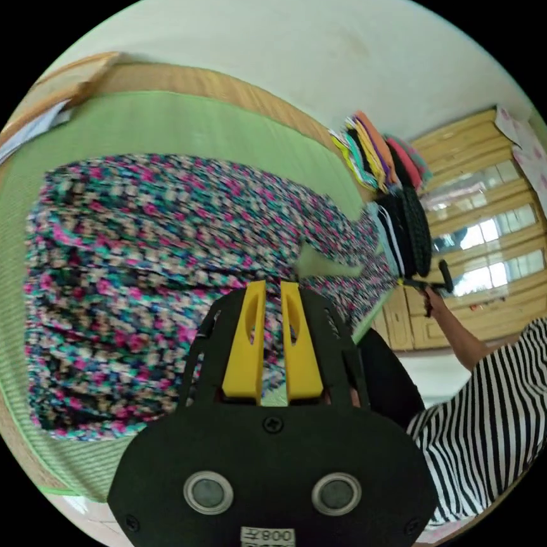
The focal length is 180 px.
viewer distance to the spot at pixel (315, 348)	7.5 centimeters
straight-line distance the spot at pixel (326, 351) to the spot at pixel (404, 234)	84.1 centimeters
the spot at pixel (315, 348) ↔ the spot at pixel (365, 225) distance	68.9 centimeters
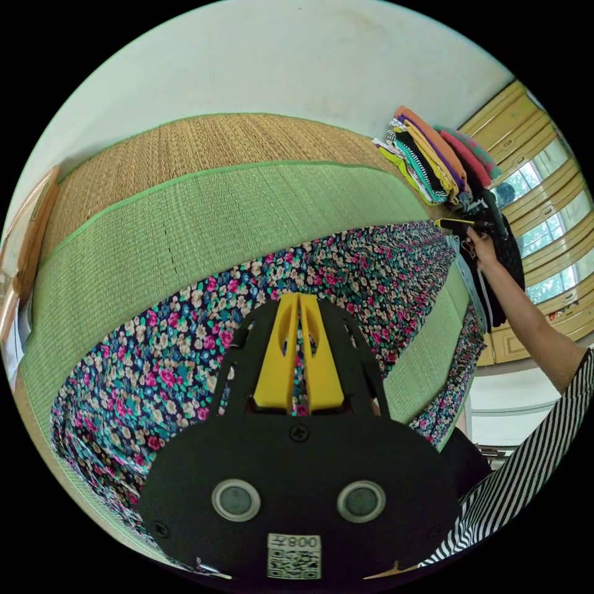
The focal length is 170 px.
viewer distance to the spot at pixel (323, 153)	33.9 centimeters
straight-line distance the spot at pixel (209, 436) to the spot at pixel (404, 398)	30.6 centimeters
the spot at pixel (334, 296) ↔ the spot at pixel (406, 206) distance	41.5 centimeters
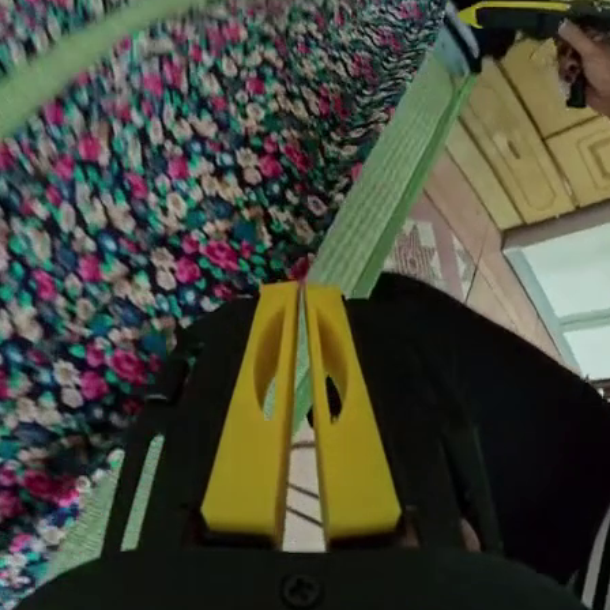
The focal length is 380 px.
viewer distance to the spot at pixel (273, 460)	7.3 centimeters
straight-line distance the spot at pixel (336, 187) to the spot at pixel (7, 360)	24.4 centimeters
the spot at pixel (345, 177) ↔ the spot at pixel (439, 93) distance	27.2 centimeters
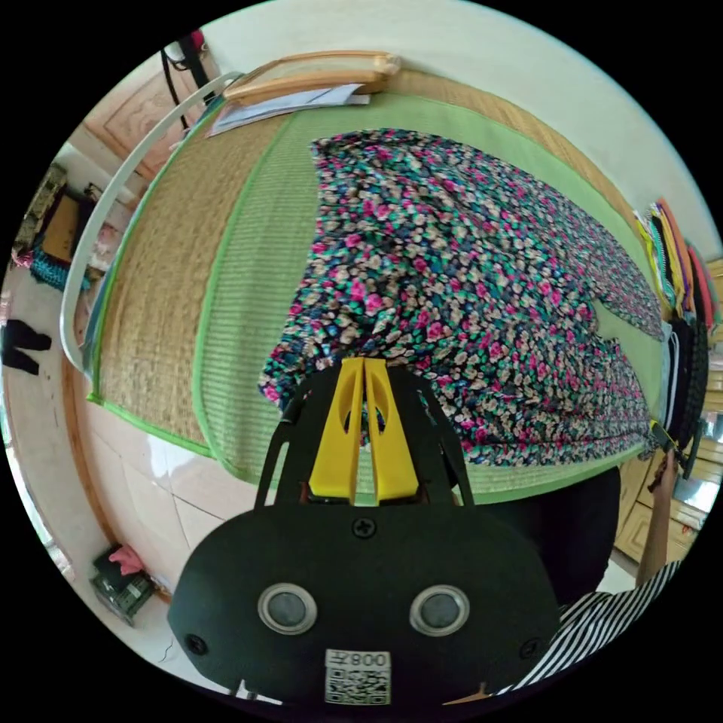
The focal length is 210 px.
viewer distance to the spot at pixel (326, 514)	4.9 centimeters
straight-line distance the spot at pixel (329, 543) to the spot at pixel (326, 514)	0.8 centimeters
